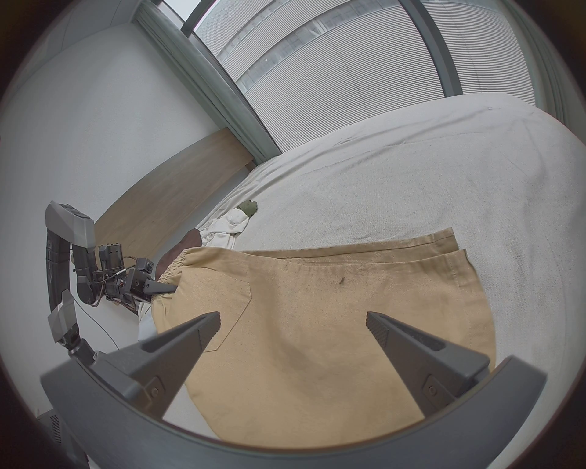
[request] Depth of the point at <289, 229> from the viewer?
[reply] Somewhere near 0.328 m.
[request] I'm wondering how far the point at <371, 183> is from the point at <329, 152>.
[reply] About 0.337 m apart.
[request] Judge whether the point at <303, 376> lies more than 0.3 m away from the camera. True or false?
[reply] False
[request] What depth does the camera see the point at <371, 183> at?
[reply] Somewhere near 0.278 m.
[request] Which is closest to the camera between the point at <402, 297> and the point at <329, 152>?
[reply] I'd say the point at <402, 297>.
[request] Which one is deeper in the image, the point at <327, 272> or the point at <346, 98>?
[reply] Farther: the point at <346, 98>
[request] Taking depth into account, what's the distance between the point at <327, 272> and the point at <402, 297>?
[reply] It comes to 0.089 m.
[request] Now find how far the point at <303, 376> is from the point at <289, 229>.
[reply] It comes to 0.255 m.
